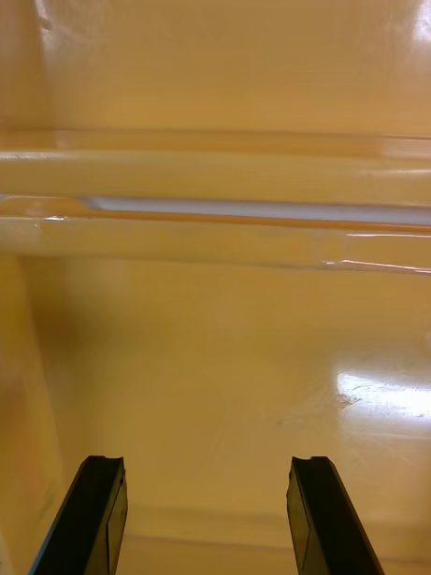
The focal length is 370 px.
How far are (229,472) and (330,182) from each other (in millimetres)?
225

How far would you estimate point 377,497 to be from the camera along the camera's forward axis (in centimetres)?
26.9

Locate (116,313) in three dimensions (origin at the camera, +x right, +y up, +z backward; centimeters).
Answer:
(-5.9, -1.6, -21.7)

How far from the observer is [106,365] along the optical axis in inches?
9.15

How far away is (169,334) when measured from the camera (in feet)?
0.725

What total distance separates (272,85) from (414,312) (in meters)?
0.142

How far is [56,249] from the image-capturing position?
132 mm

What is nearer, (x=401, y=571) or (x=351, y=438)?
(x=351, y=438)

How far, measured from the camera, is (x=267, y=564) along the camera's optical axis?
0.291m

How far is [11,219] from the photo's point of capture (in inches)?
5.04

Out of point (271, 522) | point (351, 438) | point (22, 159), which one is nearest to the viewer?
point (22, 159)

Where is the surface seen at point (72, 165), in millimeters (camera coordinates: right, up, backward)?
(-47, 40, -120)

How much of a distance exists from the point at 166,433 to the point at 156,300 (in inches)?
4.02

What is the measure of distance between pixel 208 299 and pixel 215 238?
0.086 metres

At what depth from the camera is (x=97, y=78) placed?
16.7cm

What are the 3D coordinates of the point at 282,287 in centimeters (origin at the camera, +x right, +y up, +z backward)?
(3.7, 0.0, -20.5)

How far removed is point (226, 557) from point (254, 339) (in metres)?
0.202

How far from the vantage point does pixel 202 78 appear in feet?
0.542

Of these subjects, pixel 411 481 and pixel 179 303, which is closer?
pixel 179 303

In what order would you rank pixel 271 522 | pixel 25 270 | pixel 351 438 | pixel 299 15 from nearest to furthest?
pixel 299 15, pixel 25 270, pixel 351 438, pixel 271 522

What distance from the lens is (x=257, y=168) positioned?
4.65 inches

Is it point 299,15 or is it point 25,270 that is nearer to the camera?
point 299,15

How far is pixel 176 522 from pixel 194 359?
6.25 inches
